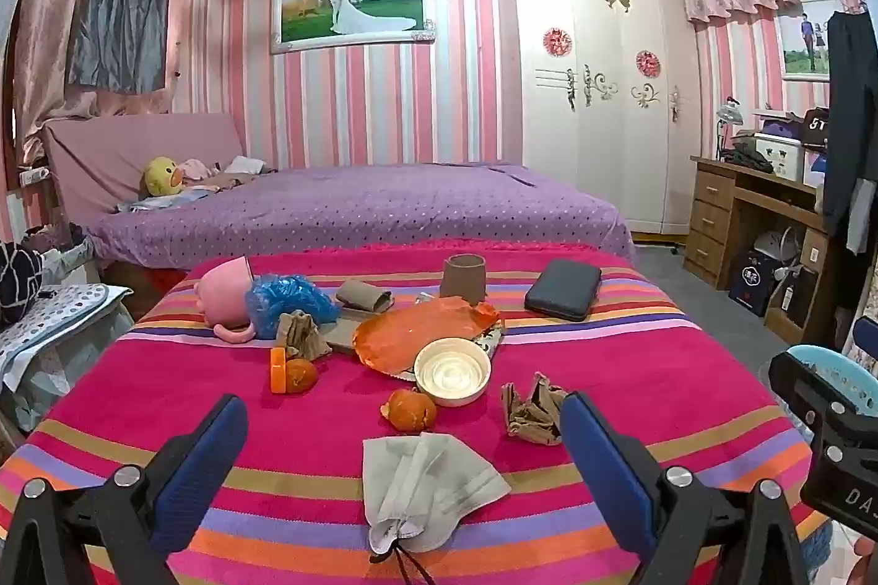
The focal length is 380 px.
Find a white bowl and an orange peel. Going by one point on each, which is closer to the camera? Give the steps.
White bowl: at (452, 371), depth ≈ 30.4 cm
Orange peel: at (412, 408), depth ≈ 26.1 cm
Compare the depths: 26.1 < 30.4
Closer to the camera: orange peel
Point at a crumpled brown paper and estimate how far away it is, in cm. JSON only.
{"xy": [532, 408], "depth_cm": 23.8}
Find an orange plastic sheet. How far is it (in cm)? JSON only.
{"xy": [423, 329], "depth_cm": 35.6}
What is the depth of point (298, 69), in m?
2.669
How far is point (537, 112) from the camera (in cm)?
220.6
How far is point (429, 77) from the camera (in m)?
2.686
